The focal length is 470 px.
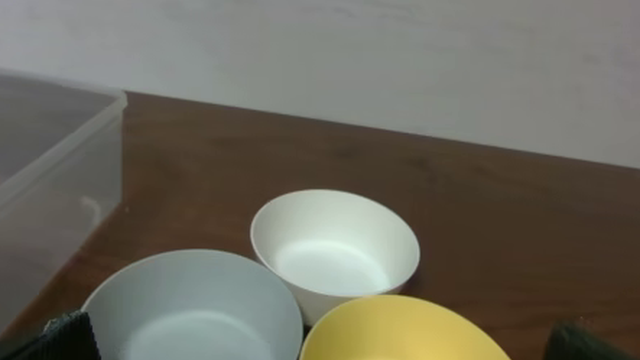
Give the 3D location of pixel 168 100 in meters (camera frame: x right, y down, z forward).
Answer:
(-0.201, -0.105, 0.618)

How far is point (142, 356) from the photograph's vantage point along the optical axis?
0.923 feet

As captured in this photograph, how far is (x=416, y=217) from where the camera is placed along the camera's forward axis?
45.2cm

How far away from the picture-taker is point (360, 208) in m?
0.381

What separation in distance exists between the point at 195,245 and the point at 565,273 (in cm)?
31.5

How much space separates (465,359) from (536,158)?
1.310 ft

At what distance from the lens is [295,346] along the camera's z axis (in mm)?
263

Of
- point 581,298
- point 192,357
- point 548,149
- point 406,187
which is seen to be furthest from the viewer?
point 548,149

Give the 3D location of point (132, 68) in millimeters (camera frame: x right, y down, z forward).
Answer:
(-244, -144, 603)

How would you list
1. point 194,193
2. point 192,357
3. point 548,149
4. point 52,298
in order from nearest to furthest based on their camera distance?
point 192,357, point 52,298, point 194,193, point 548,149

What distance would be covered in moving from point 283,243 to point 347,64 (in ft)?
0.936

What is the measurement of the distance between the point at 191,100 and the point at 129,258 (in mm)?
313

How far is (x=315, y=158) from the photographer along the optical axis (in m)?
0.529

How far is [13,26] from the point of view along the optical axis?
23.11 inches

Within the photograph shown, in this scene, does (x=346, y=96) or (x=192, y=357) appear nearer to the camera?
(x=192, y=357)

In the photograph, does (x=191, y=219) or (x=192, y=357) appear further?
(x=191, y=219)

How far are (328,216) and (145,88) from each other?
363 millimetres

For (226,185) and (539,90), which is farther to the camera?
(539,90)

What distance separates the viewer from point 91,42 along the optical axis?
589 millimetres

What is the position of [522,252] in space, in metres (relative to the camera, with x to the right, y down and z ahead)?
(0.183, 0.065, 0.425)

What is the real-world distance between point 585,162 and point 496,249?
0.280m

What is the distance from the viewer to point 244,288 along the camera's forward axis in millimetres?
305

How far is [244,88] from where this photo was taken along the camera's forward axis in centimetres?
60.3
